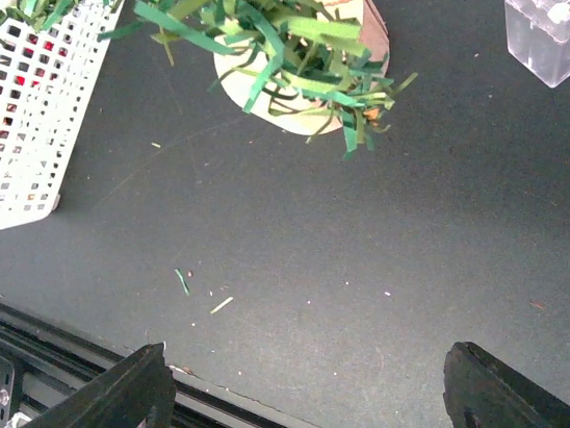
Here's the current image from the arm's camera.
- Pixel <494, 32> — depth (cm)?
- The camera is 21.8 cm from pixel <494, 32>.
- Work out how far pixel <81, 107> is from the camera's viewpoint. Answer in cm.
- 37.5 cm.
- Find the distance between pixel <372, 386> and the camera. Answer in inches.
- The depth is 9.3 in.
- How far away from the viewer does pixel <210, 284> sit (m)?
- 0.301 m.
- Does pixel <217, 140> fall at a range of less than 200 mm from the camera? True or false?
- False.
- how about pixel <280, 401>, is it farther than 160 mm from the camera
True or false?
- True.
